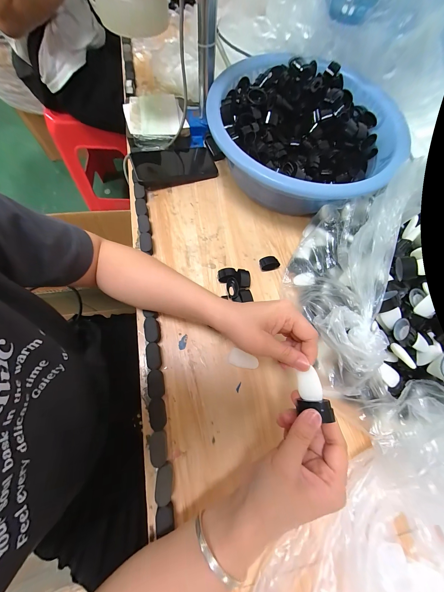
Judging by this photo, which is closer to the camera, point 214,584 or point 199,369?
point 214,584

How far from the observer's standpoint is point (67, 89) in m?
0.665

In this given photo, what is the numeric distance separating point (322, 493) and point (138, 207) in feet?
1.465

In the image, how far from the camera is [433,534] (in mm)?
257

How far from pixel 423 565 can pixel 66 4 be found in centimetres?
122.7

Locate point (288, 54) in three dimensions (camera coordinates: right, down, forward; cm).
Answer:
(14.2, -51.4, 46.4)

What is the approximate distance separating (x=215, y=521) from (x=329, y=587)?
16.7 centimetres

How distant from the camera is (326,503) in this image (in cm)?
16.6

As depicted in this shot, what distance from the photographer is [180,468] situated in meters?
0.267

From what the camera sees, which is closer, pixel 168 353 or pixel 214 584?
pixel 214 584

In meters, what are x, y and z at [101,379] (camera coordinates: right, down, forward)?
(-0.220, 0.154, 0.390)

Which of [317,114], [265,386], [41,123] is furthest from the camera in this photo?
[41,123]

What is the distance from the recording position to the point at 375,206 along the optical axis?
30.7 cm

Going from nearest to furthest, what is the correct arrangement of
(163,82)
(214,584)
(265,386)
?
(214,584) → (265,386) → (163,82)

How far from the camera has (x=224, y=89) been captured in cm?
41.1

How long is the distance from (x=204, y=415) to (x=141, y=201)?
37.0 centimetres

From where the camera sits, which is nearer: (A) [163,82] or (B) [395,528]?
(B) [395,528]

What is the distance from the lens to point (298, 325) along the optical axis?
0.704ft

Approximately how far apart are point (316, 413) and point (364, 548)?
0.201m

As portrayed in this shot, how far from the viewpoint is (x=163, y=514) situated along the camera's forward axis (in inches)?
9.32

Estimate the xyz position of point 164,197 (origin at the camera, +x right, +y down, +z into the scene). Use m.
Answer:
(-0.114, -0.195, 0.428)

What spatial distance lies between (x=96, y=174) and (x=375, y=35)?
1339 millimetres

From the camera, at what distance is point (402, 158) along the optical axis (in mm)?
361
